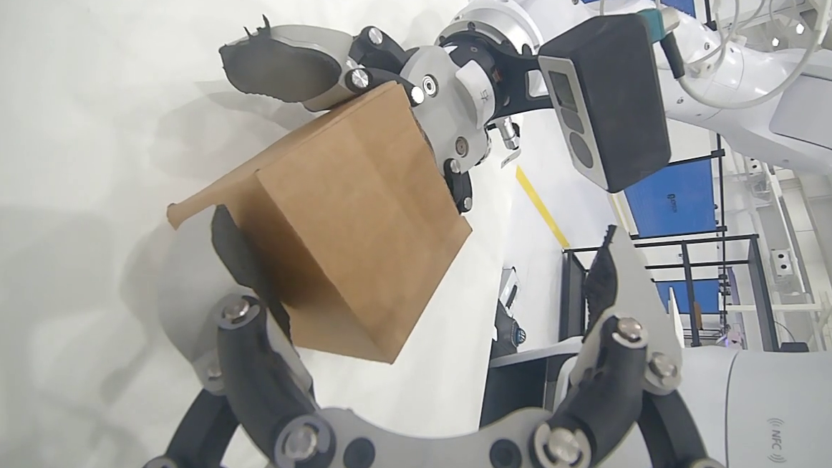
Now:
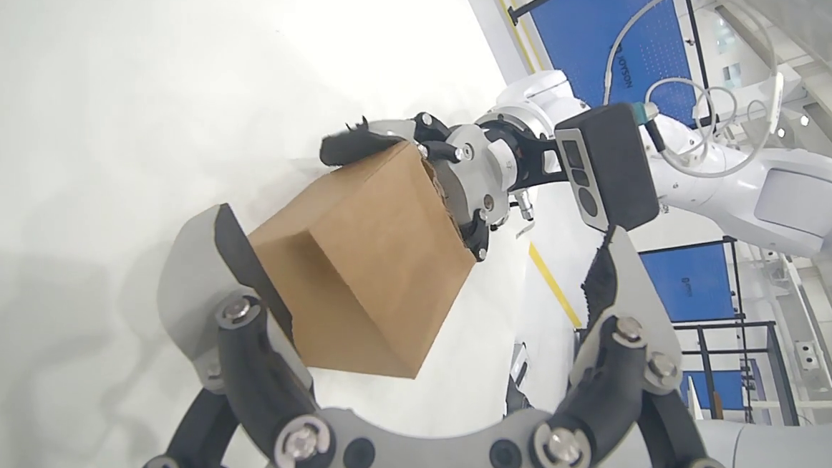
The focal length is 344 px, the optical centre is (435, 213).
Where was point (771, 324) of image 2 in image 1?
[754, 237]
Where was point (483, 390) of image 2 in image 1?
[468, 337]
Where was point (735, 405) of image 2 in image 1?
[712, 309]
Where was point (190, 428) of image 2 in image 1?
on the gripper
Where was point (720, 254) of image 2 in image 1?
[707, 169]
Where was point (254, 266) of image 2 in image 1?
on the gripper
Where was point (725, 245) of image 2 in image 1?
[713, 160]
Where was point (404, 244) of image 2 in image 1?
[328, 206]
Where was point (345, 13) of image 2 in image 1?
out of view
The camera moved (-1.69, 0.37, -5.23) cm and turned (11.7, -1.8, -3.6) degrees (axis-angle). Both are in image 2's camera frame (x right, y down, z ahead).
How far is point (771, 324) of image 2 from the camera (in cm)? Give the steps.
In image 1: (754, 237)
Lens distortion: too large to triangulate
Depth by eye ≈ 164.4 cm
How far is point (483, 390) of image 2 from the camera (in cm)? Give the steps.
In image 1: (468, 337)
Lens distortion: small
Without the rotation = (468, 337) rotated by (-11.7, 1.8, 3.6) degrees = (472, 427)
Parallax in y = 427 - 390 = 37 px
Pixels from centre = 427 - 213 = 214 px
Depth = (focal length × move down - pixels from centre × move ahead) / parallax = (344 × 0.37 - 214 × (-5.23)) / 37 = (127.28 - (-1119.22)) / 37 = 1246.5 / 37 = 33.7 cm
